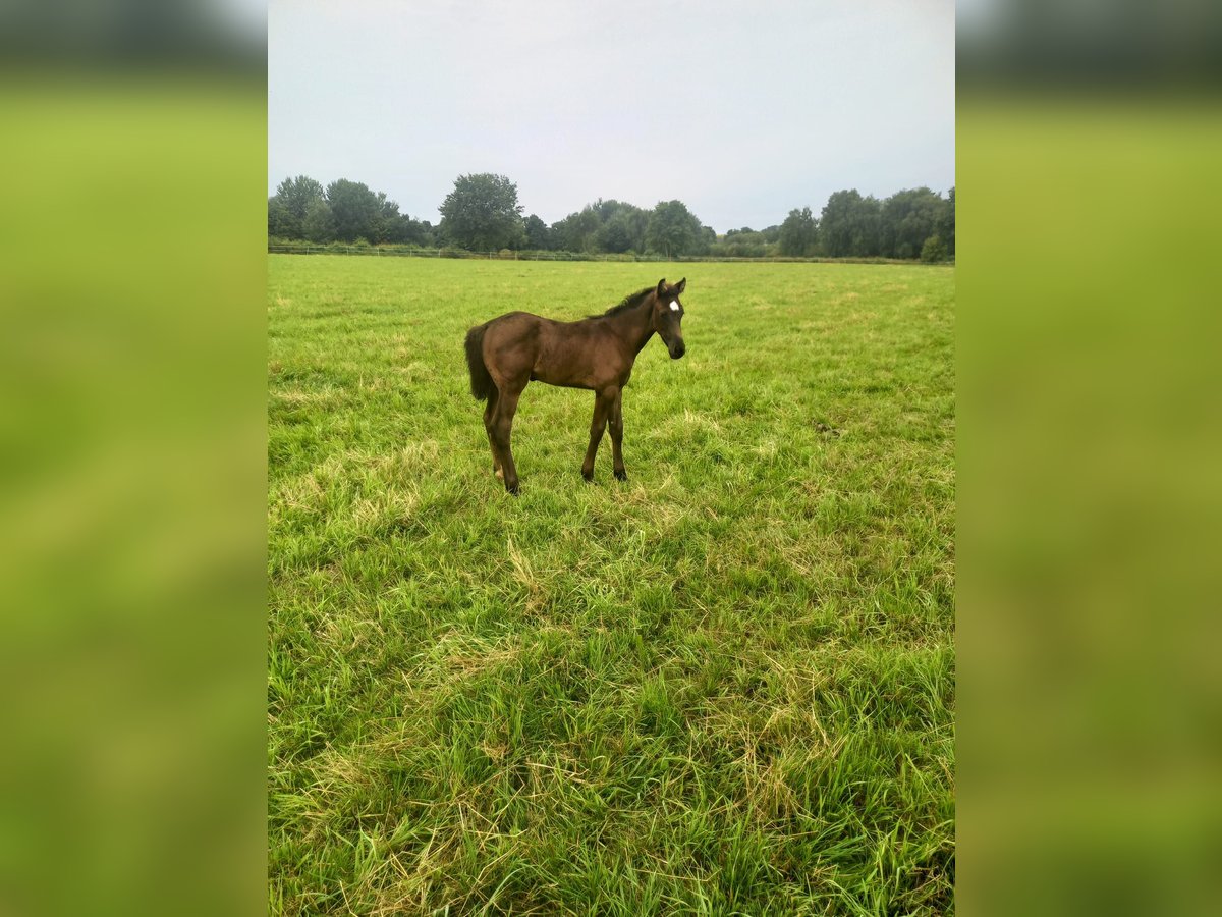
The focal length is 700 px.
How far is the horse seen at (569, 366) from where the picture was taken?
Answer: around 3.95 m
